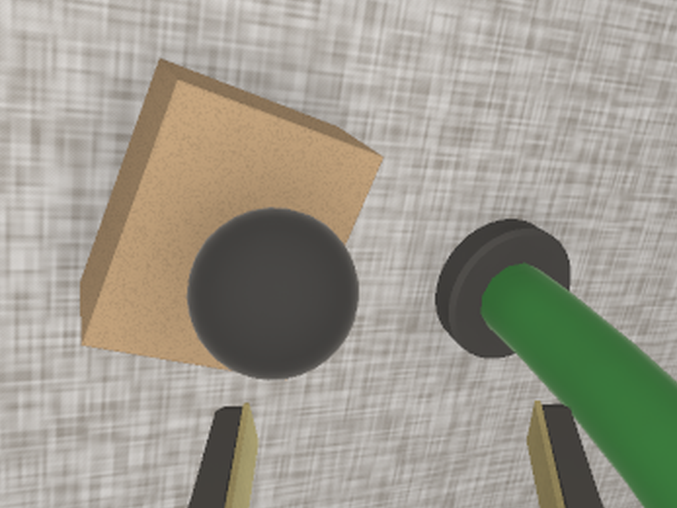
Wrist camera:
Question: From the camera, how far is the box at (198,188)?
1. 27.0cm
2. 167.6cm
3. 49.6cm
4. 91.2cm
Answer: 1.

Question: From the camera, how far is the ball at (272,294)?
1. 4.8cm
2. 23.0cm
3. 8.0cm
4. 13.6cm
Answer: 2.

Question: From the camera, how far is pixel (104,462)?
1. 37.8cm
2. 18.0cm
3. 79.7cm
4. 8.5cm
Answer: 1.

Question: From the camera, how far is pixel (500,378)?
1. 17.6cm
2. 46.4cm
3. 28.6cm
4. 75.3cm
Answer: 2.

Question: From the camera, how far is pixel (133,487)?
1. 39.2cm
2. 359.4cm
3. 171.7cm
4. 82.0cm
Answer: 1.

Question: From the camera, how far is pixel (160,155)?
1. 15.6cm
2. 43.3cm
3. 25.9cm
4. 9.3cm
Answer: 3.

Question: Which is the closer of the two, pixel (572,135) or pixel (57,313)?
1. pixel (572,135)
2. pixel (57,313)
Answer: 2.

